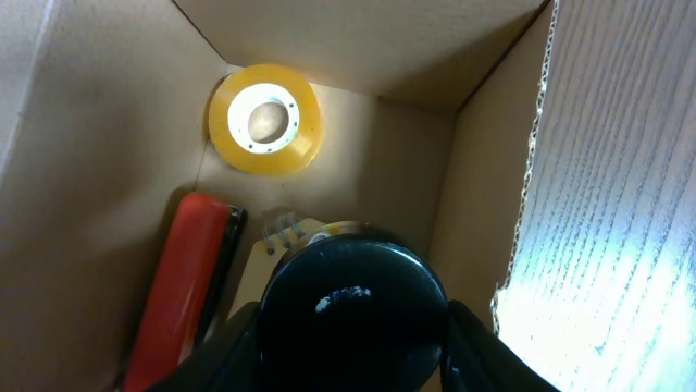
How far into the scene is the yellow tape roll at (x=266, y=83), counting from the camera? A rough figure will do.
Roughly 7 inches.
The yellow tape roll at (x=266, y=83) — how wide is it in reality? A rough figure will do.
Maybe 2 inches.
